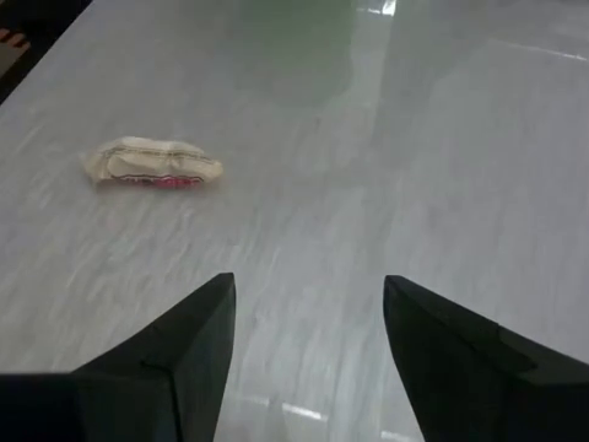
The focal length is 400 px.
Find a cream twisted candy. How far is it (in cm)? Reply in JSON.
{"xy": [131, 160], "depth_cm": 23.0}
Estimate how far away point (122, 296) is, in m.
0.21
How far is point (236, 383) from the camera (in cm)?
19.5
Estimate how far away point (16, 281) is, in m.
0.21
